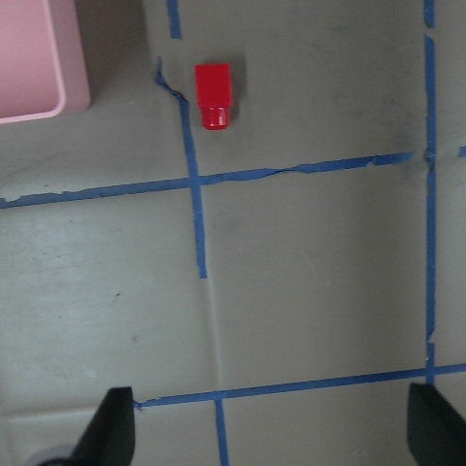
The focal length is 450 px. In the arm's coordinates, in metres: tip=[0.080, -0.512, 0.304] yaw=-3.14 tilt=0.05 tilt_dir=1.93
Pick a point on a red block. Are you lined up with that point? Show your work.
Red block: at (215, 89)
Spot straight below the gripper: (241, 241)
Gap right in the image ≈ -0.023 m
Gap up in the image ≈ 0.147 m
Image right, in the arm's axes = (cos(yaw), sin(yaw)) = (cos(-3.14), sin(-3.14)) = (-1.000, -0.002)
Image up, in the arm's axes = (-sin(yaw), cos(yaw)) = (0.002, -1.000)
Move = gap right × image right + gap up × image up = -0.023 × (-1.000, -0.002) + 0.147 × (0.002, -1.000) = (0.023, -0.147) m
Goal = tip + move = (0.080, -0.512) + (0.023, -0.147) = (0.103, -0.659) m
Distance to move = √(0.023² + (-0.147)²) = 0.149 m
Lined up (within 0.02 m)? 0.149 ≥ 0.02, so no
